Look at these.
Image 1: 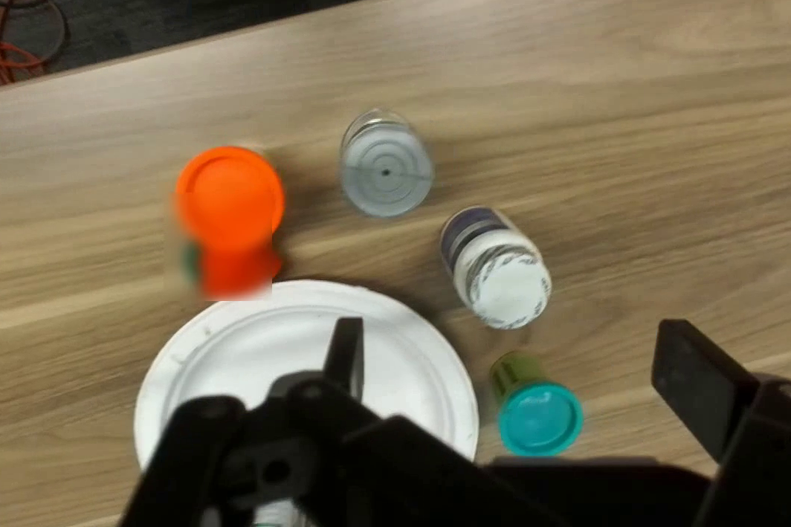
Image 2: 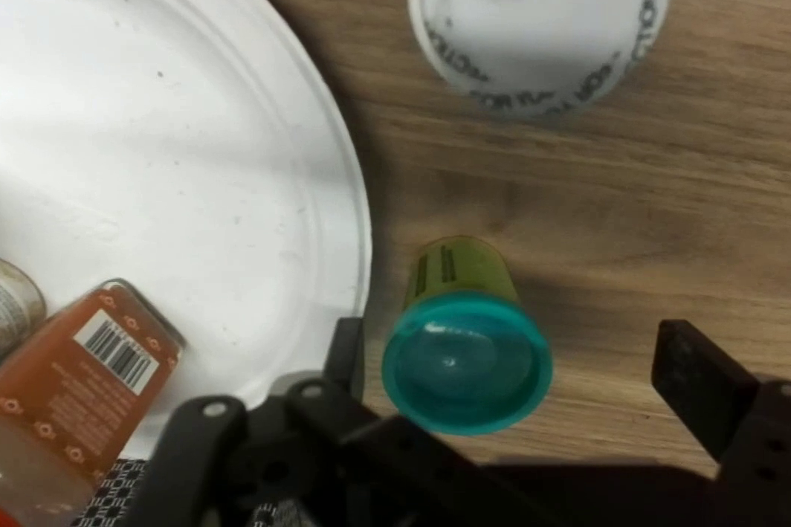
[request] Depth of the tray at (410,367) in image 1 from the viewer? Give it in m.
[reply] 0.360m
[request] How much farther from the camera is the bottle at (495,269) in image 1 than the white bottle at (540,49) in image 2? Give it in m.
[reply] 0.166m
